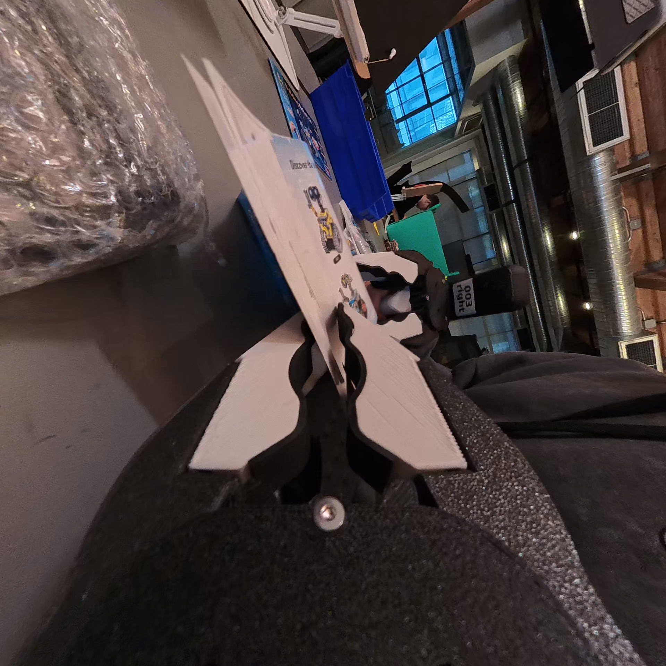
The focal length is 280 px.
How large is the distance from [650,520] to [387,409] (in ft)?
0.846

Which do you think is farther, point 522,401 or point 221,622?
point 522,401

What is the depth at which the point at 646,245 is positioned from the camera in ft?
10.942

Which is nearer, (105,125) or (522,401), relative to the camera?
(105,125)

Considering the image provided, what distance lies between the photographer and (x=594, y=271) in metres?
3.213

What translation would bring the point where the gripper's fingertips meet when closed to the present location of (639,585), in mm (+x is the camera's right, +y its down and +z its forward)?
(184, 166, 15)

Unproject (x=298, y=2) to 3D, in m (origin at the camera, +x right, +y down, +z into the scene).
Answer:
(-0.426, -4.042, 3.415)

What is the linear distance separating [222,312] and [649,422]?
1.271 ft

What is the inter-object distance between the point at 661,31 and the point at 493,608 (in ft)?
16.267

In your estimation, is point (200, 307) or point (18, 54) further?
point (200, 307)

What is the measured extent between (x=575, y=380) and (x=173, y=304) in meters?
0.426

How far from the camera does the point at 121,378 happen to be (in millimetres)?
122

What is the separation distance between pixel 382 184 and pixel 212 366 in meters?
0.601

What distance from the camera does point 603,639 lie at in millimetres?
41

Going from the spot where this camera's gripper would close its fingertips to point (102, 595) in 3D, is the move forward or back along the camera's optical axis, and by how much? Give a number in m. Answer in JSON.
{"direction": "back", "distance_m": 0.108}

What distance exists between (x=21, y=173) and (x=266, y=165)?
0.069m

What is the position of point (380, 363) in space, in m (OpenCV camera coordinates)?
(0.016, 0.010, 0.094)

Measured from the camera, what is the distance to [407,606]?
0.041 metres

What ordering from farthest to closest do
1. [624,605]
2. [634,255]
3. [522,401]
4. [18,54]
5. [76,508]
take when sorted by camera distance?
[634,255]
[522,401]
[624,605]
[76,508]
[18,54]

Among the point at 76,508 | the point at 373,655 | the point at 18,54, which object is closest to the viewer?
the point at 373,655

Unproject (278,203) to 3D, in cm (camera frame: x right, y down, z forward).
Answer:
(-2.1, -5.0, 10.8)

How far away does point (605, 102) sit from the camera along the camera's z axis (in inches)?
102.64

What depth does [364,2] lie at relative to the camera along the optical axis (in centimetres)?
42.7

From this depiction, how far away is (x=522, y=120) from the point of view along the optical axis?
15.134 ft

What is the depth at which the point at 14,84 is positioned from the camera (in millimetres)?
75

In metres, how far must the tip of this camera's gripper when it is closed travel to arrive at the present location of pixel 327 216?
0.061

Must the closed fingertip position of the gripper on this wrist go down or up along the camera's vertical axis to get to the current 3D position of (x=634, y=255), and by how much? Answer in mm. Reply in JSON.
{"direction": "up", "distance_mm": 928}
